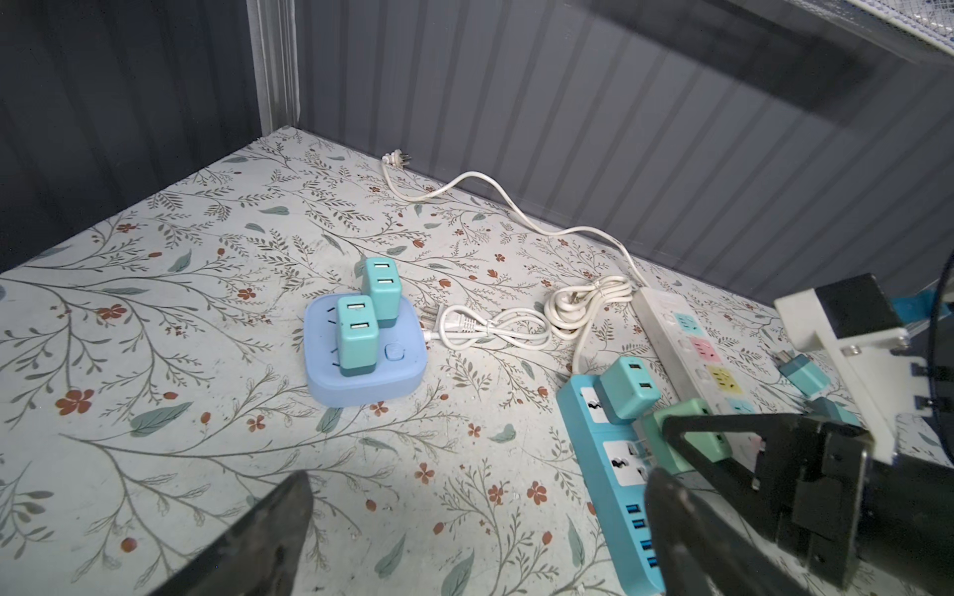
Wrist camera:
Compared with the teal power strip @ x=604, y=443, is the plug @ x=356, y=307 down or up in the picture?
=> up
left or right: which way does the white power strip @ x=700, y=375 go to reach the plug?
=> left
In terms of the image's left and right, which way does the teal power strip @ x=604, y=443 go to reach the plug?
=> left
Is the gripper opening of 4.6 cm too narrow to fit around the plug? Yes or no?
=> No.
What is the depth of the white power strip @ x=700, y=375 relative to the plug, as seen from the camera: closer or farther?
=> farther
